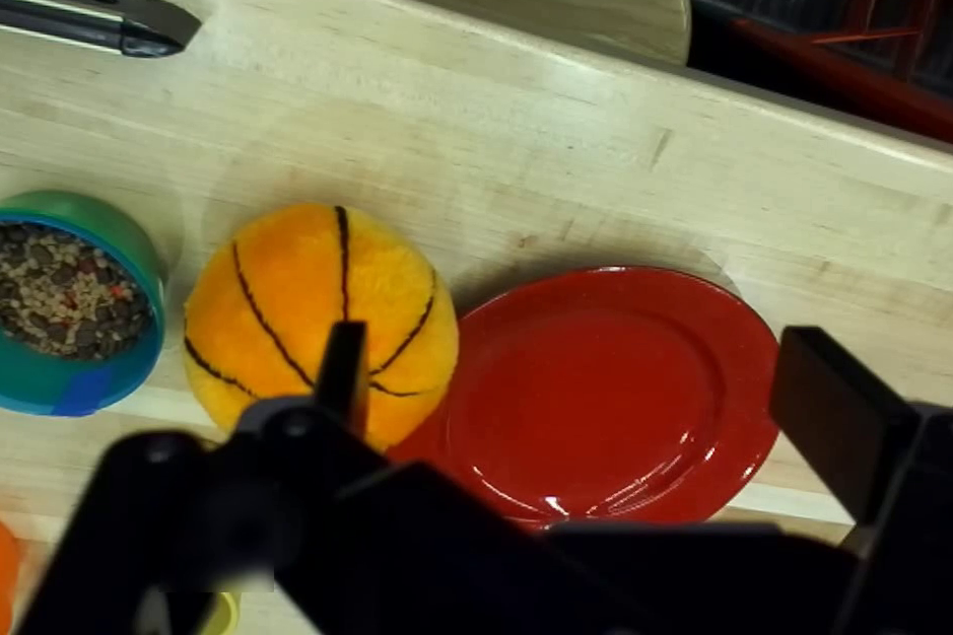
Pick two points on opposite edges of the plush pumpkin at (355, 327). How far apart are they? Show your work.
Physical size: about 13.5 cm
Edges: (185, 304), (457, 341)
Apparent size = sqrt((457 - 185)^2 + (341 - 304)^2) = 275 px
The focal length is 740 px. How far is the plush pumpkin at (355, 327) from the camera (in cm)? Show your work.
Distance from the camera = focal length * physical size / apparent size = 740 * 13.5 / 275 = 36.3 cm
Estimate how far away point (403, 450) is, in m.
0.474
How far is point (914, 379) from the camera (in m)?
0.513
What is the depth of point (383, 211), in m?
0.410
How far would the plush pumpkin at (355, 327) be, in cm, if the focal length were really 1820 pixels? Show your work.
Distance from the camera = focal length * physical size / apparent size = 1820 * 13.5 / 275 = 89.3 cm
